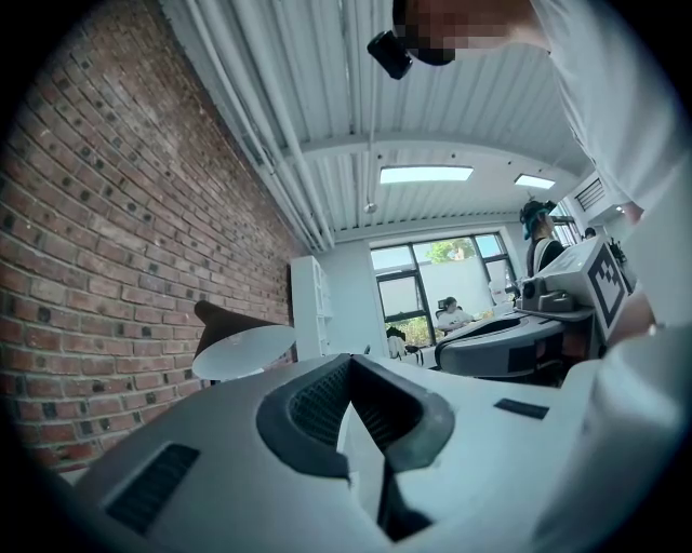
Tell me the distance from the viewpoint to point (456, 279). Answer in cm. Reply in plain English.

Roughly 311 centimeters from the viewpoint.

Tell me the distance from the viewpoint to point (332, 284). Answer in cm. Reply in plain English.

Roughly 302 centimeters from the viewpoint.

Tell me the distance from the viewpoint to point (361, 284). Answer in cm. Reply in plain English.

Roughly 298 centimeters from the viewpoint.

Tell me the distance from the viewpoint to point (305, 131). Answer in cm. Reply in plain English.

Roughly 131 centimeters from the viewpoint.

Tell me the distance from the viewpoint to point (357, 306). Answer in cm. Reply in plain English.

Roughly 287 centimeters from the viewpoint.

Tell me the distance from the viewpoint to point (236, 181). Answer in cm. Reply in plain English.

Roughly 97 centimeters from the viewpoint.

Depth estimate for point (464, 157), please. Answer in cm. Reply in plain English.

Point (464, 157) sits about 168 centimeters away.

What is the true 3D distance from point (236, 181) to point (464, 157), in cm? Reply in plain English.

They're about 270 centimeters apart.

